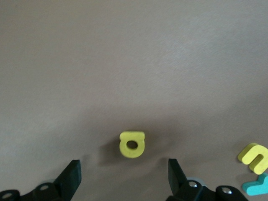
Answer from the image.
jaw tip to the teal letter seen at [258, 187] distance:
12.7 cm
